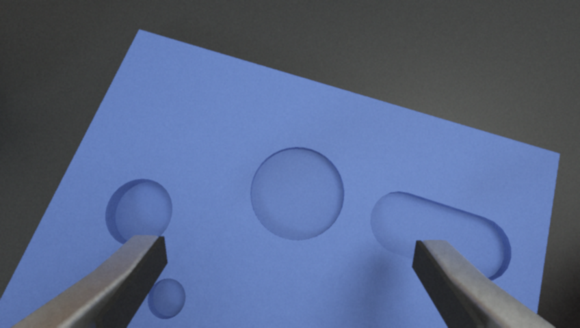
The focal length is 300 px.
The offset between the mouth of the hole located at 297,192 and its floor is 0.003 meters.
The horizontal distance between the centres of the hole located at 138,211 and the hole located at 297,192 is 0.065 meters.
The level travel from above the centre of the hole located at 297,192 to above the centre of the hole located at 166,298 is 0.065 meters.
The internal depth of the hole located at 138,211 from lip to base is 0.007 meters.
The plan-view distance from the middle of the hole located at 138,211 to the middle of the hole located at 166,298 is 0.036 meters.
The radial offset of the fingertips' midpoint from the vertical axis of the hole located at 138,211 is 0.064 meters.
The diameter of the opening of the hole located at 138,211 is 0.028 meters.
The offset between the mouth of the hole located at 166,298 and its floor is 0.004 meters.
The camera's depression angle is 77°.
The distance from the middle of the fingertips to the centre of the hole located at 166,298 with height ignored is 0.051 meters.
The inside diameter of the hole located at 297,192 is 0.039 meters.
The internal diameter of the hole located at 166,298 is 0.015 meters.
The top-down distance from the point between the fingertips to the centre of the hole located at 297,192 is 0.023 meters.
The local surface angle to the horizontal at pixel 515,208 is 0°.
